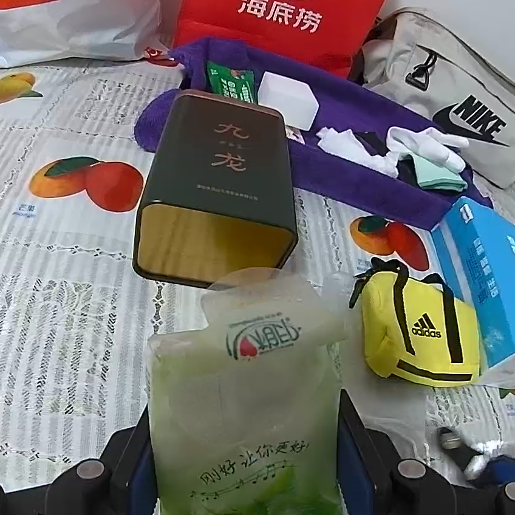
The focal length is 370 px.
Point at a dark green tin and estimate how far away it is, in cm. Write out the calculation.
Location: (220, 185)
Edge pixels: (145, 180), (294, 206)
Span in the image = √((294 − 145)² + (206 − 180)²) = 151 px
Actual span ≈ 7.6 cm
Depth = focal length × actual span ÷ span in the image = 370 × 7.6 ÷ 151 = 18.6 cm
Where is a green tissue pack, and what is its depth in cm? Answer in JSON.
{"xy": [250, 428], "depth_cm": 8.5}
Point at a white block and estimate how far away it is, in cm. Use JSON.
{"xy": [289, 97], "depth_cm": 30.4}
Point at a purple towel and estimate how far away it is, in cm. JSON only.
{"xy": [353, 167], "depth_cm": 27.9}
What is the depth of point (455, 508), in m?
0.061
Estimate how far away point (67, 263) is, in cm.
19.9
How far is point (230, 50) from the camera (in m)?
0.359
